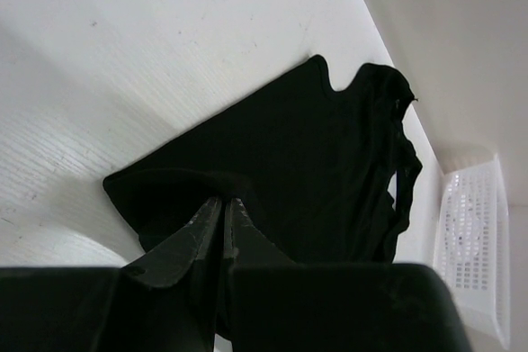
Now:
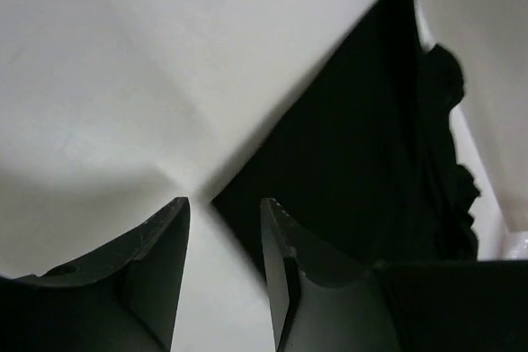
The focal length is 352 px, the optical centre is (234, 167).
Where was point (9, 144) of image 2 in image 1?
[184, 8]
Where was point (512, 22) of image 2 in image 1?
[418, 1]
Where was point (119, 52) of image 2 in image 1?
out of view
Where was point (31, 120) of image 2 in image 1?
[191, 0]
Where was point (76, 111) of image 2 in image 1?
[207, 1]
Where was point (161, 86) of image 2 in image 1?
[238, 0]
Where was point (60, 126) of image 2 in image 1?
[201, 6]
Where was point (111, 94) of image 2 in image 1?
out of view
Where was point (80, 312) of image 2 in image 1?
on the gripper
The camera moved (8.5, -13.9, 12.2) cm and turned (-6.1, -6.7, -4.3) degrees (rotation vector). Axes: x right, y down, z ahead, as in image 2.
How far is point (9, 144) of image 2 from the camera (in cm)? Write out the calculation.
Same point in image 1: (184, 8)
Lens distortion: small
With the camera's turn undone = (184, 8) rotated by (6.1, 6.7, 4.3) degrees = (238, -40)
Parallax in x = 238 − 9 = 229 px
Pixels from centre = 238 − 234 = 4 px
Depth = (focal length × move right − pixels from centre × move ahead) ÷ parallax = (352 × 8.5 − 4 × 12.2) ÷ 229 = (2992 − 48.8) ÷ 229 = 2943.2 ÷ 229 = 12.9 cm
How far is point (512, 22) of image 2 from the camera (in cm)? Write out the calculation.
Same point in image 1: (418, 1)
Lens distortion: small
With the camera's turn undone = (418, 1) rotated by (6.1, 6.7, 4.3) degrees = (503, -45)
Parallax in y = -45 − 22 = -67 px
Pixels from centre = -45 − 167 = -212 px
Depth = (focal length × move down − pixels from centre × move ahead) ÷ parallax = (352 × (-13.9) − (-212) × 12.2) ÷ (-67) = (-4892.8 − (-2586.4)) ÷ (-67) = -2306.4 ÷ (-67) = 34.4 cm
